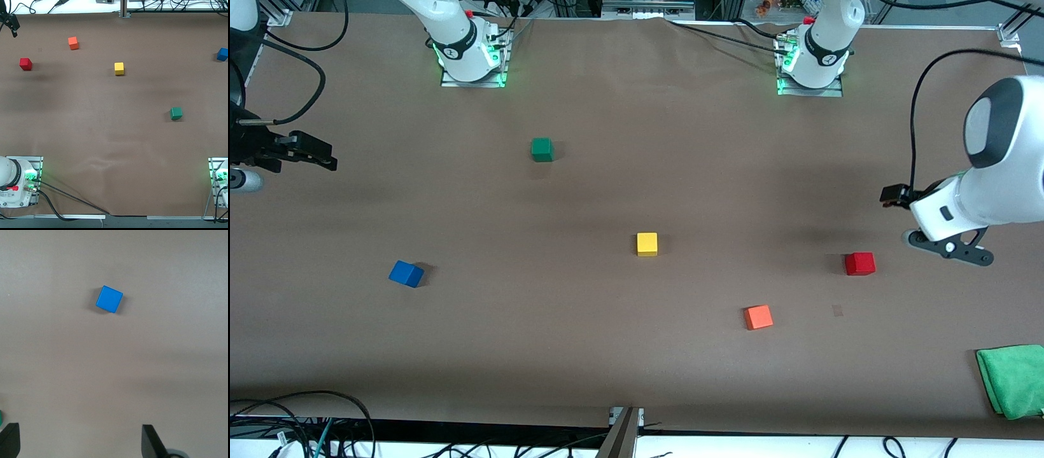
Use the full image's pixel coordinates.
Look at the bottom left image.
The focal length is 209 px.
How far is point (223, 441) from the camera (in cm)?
63.7
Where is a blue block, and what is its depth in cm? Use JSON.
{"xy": [109, 299], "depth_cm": 48.5}
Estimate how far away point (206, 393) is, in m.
0.60
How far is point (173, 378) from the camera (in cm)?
58.6
